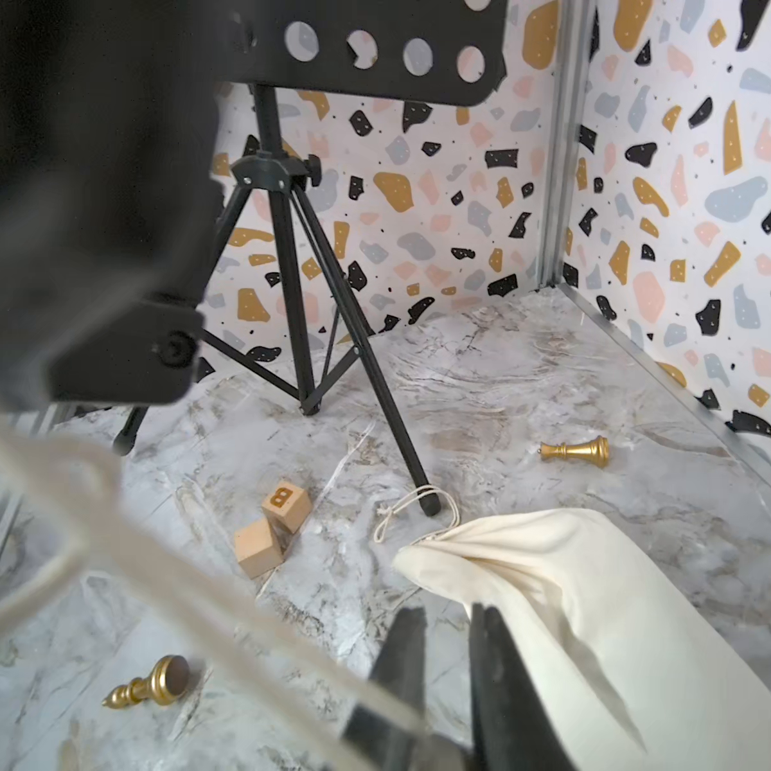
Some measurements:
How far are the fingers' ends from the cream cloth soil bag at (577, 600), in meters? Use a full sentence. Measured from the fingertips, the cream cloth soil bag at (577, 600) is 0.20 metres away.
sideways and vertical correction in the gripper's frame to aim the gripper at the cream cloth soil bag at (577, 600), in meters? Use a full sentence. Aligning the claw with the cream cloth soil bag at (577, 600) in gripper coordinates takes 0.08 metres right and 0.14 metres down.
